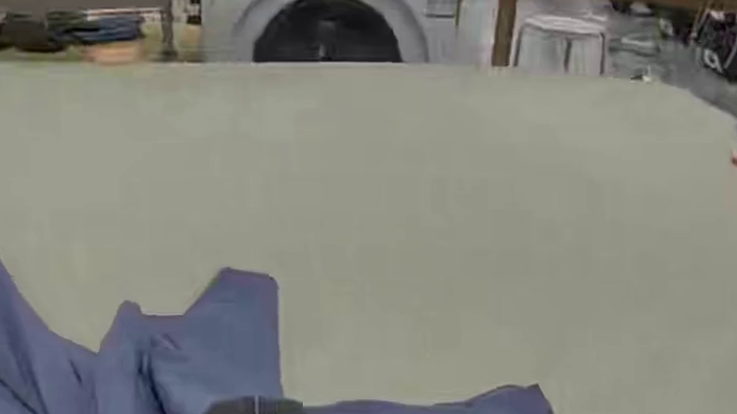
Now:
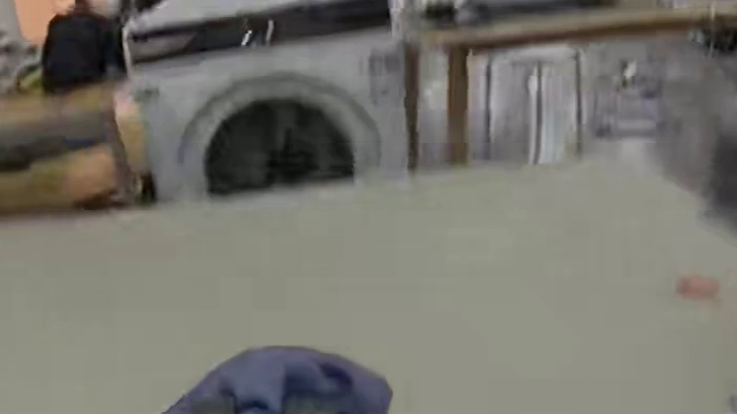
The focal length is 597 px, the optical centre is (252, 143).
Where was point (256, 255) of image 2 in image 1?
[323, 99]
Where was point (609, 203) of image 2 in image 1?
[656, 110]
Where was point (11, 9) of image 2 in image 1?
out of view
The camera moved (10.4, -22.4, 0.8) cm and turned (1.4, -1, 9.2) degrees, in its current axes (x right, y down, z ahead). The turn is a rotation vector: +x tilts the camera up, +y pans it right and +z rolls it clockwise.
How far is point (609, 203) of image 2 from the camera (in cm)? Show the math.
Same point in image 1: (656, 110)
Lens distortion: too large to triangulate
Estimated depth ≈ 79.0 cm
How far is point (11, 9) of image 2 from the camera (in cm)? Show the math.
Same point in image 1: out of view, so can't triangulate
Estimated depth ≈ 616.2 cm
